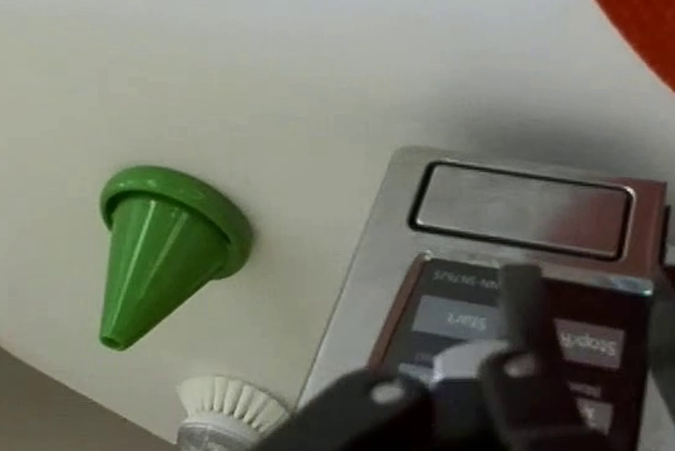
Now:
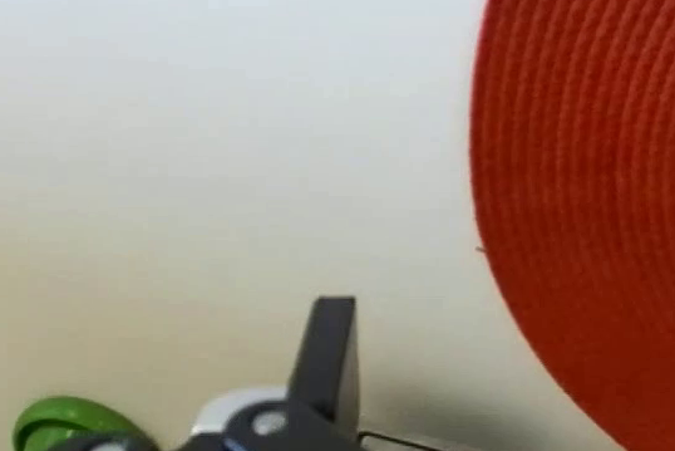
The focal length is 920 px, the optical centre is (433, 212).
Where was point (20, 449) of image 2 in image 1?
[109, 218]
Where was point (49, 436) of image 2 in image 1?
[135, 207]
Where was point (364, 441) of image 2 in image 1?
[433, 170]
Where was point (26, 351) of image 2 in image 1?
[88, 120]
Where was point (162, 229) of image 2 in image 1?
out of view
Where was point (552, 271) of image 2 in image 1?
out of view
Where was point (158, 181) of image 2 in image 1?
out of view
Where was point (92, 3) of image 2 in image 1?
out of view
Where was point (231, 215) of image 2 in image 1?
out of view
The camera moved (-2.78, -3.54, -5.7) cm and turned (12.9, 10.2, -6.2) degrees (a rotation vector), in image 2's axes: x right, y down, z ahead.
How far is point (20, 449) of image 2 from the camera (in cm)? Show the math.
In image 1: (109, 218)
Lens distortion: small
With the camera's turn undone = (109, 218) rotated by (-12.9, -10.2, 6.2) degrees = (-111, 390)
Disparity in x = -111 - 20 = -131 px
Pixels from centre = -111 - 433 = -544 px
Depth = (focal length * move right - pixels from centre * move ahead) / disparity = (920 * (-2.78) - (-544) * (-5.7)) / (-131) = (-2557.6 - 3100.8) / (-131) = -5658.4 / (-131) = 43.2 cm
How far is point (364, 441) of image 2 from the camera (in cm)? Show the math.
In image 1: (433, 170)
Lens distortion: small
With the camera's turn undone = (433, 170) rotated by (-12.9, -10.2, 6.2) degrees = (259, 371)
Disparity in x = 259 - 364 = -105 px
Pixels from centre = 259 - 433 = -174 px
Depth = (focal length * move right - pixels from centre * move ahead) / disparity = (920 * (-2.78) - (-174) * (-5.7)) / (-105) = (-2557.6 - 991.8) / (-105) = -3549.4 / (-105) = 33.8 cm
